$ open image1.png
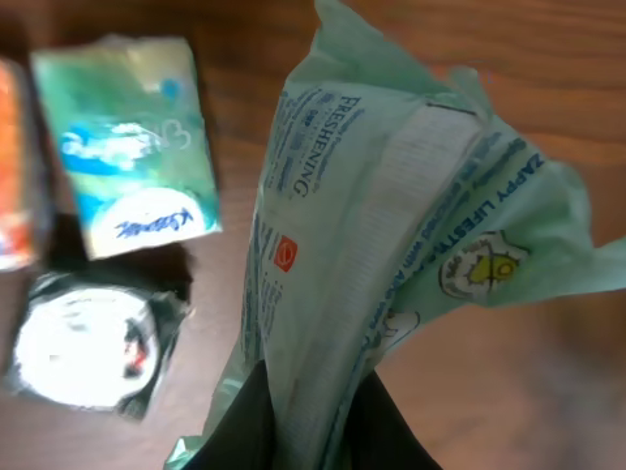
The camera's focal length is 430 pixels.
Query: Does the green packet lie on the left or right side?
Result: left
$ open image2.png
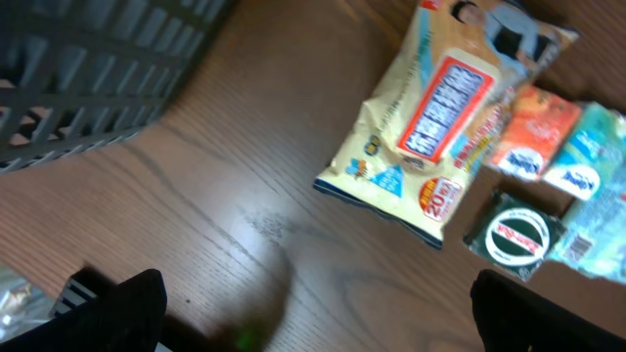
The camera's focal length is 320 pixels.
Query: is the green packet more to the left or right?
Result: right
